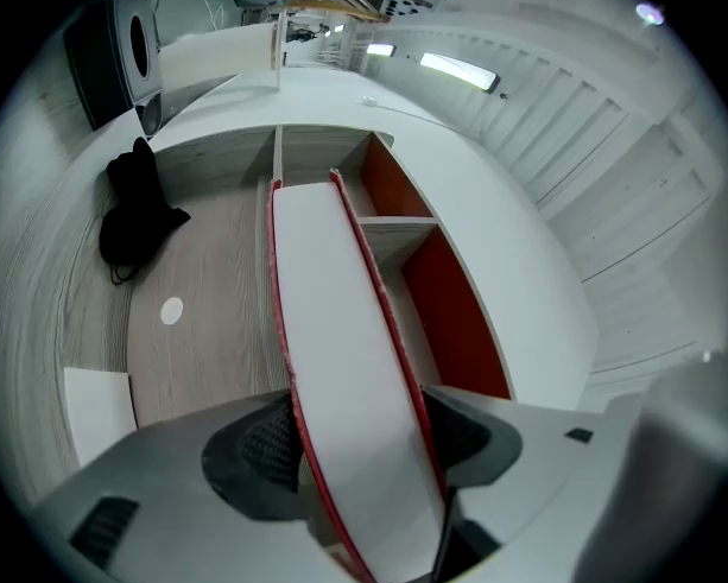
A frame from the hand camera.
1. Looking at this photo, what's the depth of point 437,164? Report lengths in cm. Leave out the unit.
72.1
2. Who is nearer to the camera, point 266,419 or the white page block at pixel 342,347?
point 266,419
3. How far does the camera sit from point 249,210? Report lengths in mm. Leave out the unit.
343
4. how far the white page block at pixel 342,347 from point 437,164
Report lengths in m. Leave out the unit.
0.967
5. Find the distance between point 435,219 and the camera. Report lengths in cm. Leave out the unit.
24.6
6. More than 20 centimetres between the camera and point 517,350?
Yes
